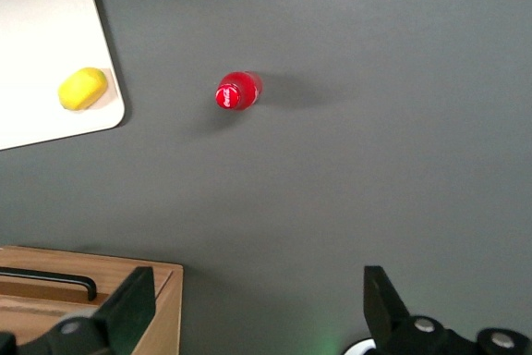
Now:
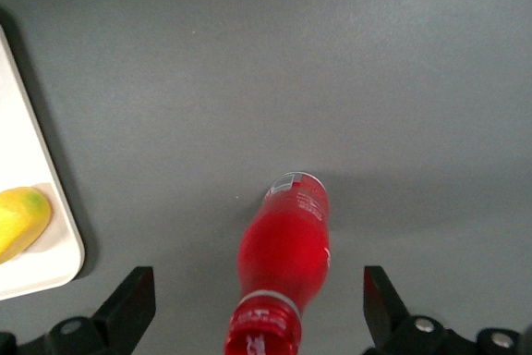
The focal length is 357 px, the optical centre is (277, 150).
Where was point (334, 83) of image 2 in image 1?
[270, 25]
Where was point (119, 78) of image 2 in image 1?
[153, 10]
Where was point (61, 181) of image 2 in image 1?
[114, 68]
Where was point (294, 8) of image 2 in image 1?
out of view
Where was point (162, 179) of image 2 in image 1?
[173, 70]
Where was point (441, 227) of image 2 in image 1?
[320, 107]
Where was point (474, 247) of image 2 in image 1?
[336, 118]
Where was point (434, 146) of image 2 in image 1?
[319, 63]
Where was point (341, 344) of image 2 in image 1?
[265, 169]
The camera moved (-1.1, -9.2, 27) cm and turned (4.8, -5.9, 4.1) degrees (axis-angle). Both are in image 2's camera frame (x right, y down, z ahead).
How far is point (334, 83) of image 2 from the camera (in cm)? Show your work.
Match in image 1: (270, 25)
Lens distortion: small
Without the rotation = (270, 25) rotated by (-4.8, 5.9, -4.1) degrees = (299, 57)
Parallax in x = 299 - 334 = -35 px
Pixels from centre = 299 - 277 = 22 px
Depth = (focal length * move right - pixels from centre * move ahead) / parallax = (357 * (-1.1) - 22 * 27) / (-35) = (-392.7 - 594) / (-35) = -986.7 / (-35) = 28.2 cm
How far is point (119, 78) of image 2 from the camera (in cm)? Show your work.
Match in image 1: (153, 10)
Lens distortion: small
Without the rotation = (153, 10) rotated by (-4.8, 5.9, -4.1) degrees = (188, 54)
Parallax in x = 188 - 119 = 69 px
Pixels from centre = 188 - 277 = -89 px
Depth = (focal length * move right - pixels from centre * move ahead) / parallax = (357 * (-1.1) - (-89) * 27) / 69 = (-392.7 - (-2403)) / 69 = 2010.3 / 69 = 29.1 cm
